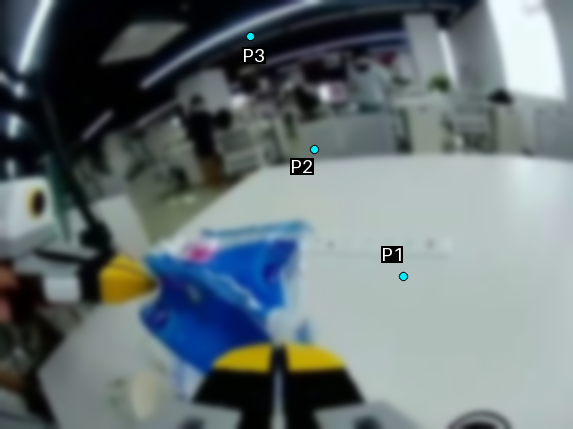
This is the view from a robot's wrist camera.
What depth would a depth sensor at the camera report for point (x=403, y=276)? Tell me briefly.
Depth: 36.5 cm.
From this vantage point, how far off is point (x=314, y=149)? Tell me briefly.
The depth is 112.7 cm.
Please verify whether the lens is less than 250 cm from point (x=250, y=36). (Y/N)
N
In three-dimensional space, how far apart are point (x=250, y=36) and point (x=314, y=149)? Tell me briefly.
480.3 cm or so.
